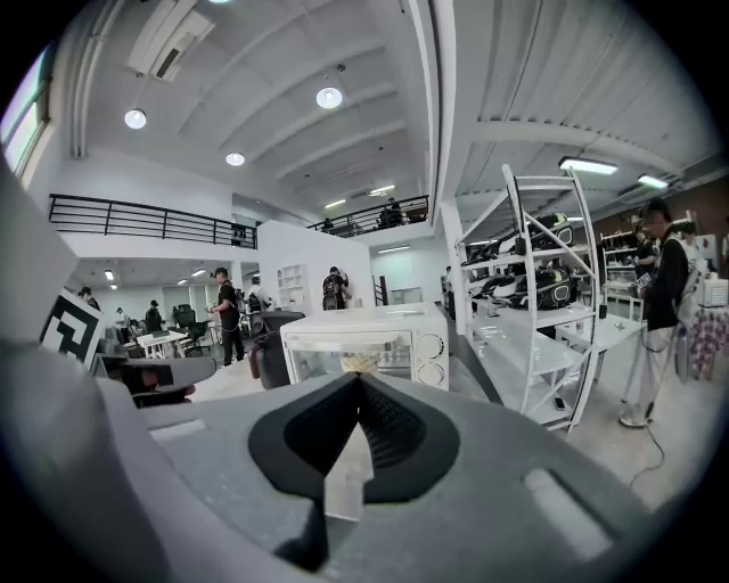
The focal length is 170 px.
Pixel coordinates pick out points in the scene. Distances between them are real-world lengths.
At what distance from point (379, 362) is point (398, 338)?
336 millimetres

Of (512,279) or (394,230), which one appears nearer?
(512,279)

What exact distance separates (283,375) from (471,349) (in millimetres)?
2639

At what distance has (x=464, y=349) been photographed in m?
2.311

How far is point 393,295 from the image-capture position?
5.627 metres

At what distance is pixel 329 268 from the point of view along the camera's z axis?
4.389 metres

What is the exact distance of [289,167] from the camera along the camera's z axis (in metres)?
5.313

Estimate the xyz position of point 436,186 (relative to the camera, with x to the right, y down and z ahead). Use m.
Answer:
(1.316, -1.781, 2.613)

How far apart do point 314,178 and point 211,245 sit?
14.896 feet

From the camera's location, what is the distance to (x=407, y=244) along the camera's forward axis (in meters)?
5.426

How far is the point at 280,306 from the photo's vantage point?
4878 millimetres

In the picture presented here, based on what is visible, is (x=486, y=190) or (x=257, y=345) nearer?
(x=257, y=345)

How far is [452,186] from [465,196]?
1097mm

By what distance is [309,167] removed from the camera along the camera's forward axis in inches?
216.71

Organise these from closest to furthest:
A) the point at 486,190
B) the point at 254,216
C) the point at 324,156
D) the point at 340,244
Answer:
the point at 486,190
the point at 340,244
the point at 324,156
the point at 254,216

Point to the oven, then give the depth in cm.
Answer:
(365,347), 32.5 cm

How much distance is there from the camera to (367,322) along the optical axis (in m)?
0.373

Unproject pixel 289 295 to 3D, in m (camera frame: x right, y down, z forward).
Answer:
(-2.079, 0.219, 4.784)
